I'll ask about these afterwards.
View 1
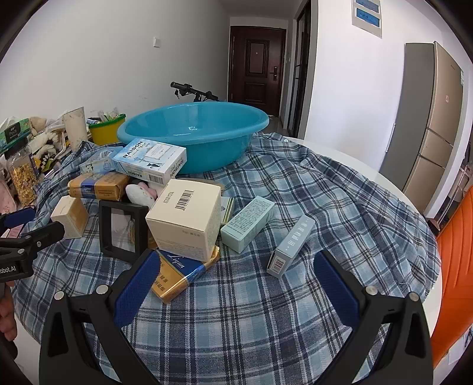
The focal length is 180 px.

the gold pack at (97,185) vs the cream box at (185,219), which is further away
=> The gold pack.
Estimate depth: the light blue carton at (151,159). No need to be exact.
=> 199 mm.
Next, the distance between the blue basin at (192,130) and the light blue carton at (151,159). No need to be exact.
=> 356 mm.
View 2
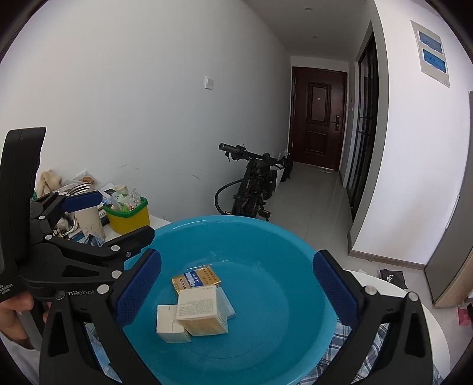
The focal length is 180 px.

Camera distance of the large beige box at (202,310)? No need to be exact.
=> 208 mm.
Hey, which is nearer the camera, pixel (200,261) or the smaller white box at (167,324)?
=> The smaller white box at (167,324).
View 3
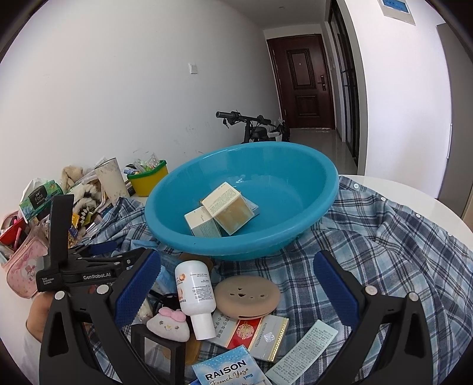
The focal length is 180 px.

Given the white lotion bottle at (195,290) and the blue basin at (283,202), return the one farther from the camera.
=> The blue basin.
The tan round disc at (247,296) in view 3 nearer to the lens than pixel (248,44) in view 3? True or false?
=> True.
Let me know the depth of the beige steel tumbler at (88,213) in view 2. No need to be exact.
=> 367 mm.
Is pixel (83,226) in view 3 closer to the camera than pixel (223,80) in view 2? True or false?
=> True.
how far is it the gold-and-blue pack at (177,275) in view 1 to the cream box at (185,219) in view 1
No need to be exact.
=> 63 mm.
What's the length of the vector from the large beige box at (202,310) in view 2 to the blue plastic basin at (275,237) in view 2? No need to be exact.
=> 191 mm.
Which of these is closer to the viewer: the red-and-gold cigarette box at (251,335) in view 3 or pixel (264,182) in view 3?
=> The red-and-gold cigarette box at (251,335) in view 3.
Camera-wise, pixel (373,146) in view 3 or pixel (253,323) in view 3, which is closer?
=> Pixel (253,323) in view 3.
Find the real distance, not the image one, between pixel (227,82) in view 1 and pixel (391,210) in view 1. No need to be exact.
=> 4160 mm.
